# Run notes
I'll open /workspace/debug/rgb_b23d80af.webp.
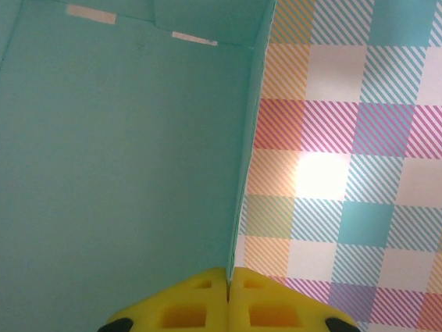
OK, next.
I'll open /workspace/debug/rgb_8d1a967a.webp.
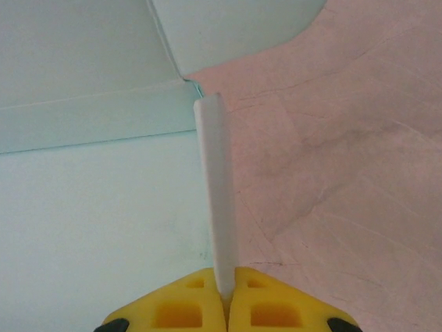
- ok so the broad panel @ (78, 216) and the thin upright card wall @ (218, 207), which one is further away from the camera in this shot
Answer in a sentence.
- The broad panel is farther.
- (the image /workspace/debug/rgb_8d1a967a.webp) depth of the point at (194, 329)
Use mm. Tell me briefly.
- Roughly 60 millimetres.
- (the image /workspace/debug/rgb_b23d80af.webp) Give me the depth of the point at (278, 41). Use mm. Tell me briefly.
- Estimated at 495 millimetres.
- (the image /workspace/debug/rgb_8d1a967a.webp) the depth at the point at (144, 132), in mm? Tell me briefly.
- Depth: 122 millimetres.
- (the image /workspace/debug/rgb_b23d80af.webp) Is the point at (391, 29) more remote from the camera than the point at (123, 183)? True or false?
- true
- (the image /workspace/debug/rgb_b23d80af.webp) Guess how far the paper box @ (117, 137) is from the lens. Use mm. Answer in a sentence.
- I'd estimate 130 millimetres.
